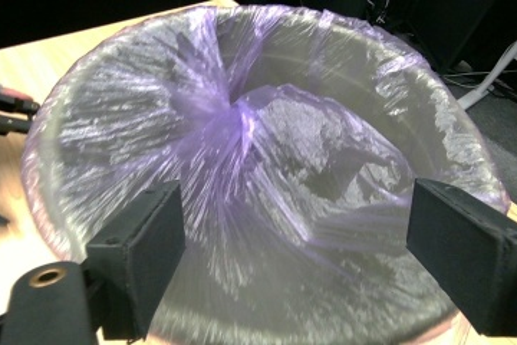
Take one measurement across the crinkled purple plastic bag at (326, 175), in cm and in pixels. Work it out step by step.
Real span ≈ 20.2 cm
Edges: (23, 175), (496, 175)
Span in the image = 496 - 23 = 473 px
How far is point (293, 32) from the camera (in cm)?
21.7
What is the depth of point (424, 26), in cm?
170.6
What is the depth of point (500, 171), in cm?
138.2
